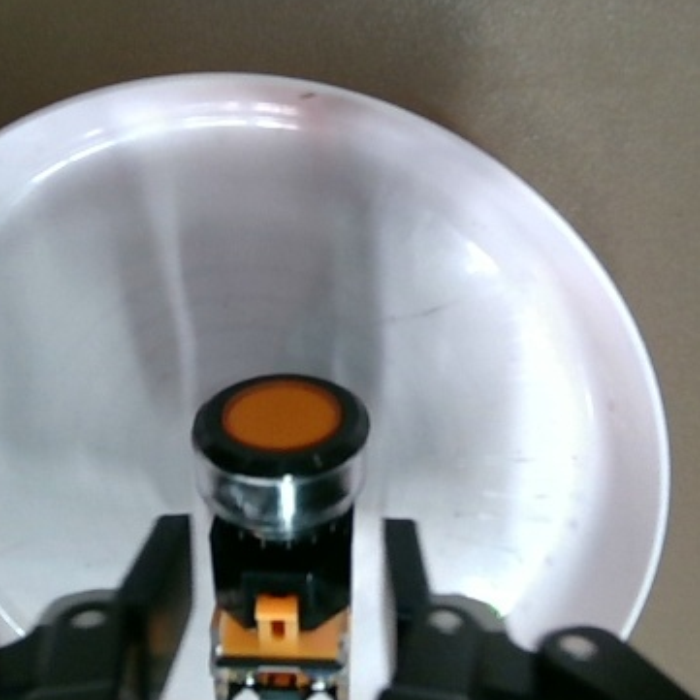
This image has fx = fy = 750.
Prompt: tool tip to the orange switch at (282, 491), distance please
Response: 3.7cm

